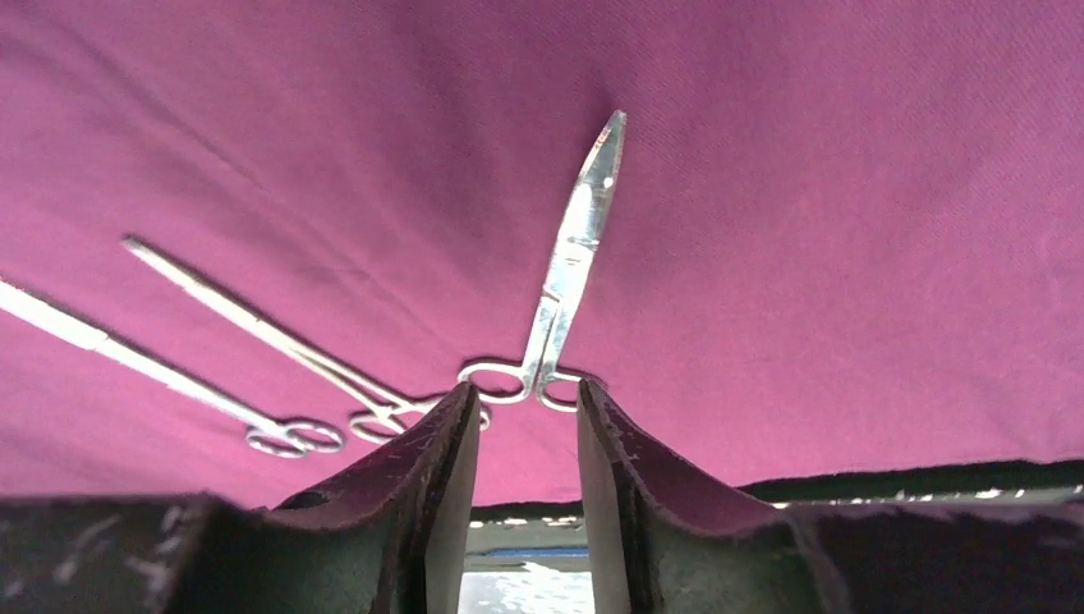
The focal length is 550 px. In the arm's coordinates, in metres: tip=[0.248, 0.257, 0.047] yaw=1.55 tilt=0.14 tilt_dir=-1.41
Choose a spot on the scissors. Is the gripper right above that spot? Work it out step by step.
Scissors: pixel (536, 371)
Spot straight below the gripper: (540, 311)
Error right in the image ≈ 0.000 m
Error up in the image ≈ -0.035 m
Image right, in the arm's axes = (cos(yaw), sin(yaw)) = (cos(1.55), sin(1.55)) = (0.021, 1.000)
Image up, in the arm's axes = (-sin(yaw), cos(yaw)) = (-1.000, 0.021)
Move = error right * image right + error up * image up = 0.000 * (0.021, 1.000) + (-0.035) * (-1.000, 0.021) = (0.035, -0.001) m
Goal = tip + move = (0.248, 0.257) + (0.035, -0.001) = (0.283, 0.256) m
Length of the move = sqrt(0.035^2 + (-0.001)^2) = 0.035 m
Lined up (within 0.02 m)? 0.035 >= 0.02, so no
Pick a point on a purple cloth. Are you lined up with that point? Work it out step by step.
Purple cloth: pixel (336, 143)
Spot straight below the gripper: (540, 311)
Error right in the image ≈ -0.045 m
Error up in the image ≈ 0.056 m
Image right, in the arm's axes = (cos(yaw), sin(yaw)) = (cos(1.55), sin(1.55)) = (0.021, 1.000)
Image up, in the arm's axes = (-sin(yaw), cos(yaw)) = (-1.000, 0.021)
Move = error right * image right + error up * image up = -0.045 * (0.021, 1.000) + 0.056 * (-1.000, 0.021) = (-0.057, -0.044) m
Goal = tip + move = (0.248, 0.257) + (-0.057, -0.044) = (0.191, 0.213) m
Length of the move = sqrt((-0.057)^2 + (-0.044)^2) = 0.072 m
Lined up (within 0.02 m)? 0.072 >= 0.02, so no
